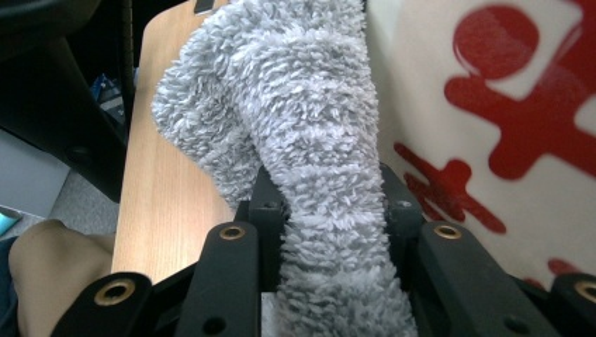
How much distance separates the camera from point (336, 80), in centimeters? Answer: 8.8 centimeters
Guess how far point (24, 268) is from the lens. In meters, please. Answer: 0.192 meters
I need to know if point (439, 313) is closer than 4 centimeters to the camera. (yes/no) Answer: No
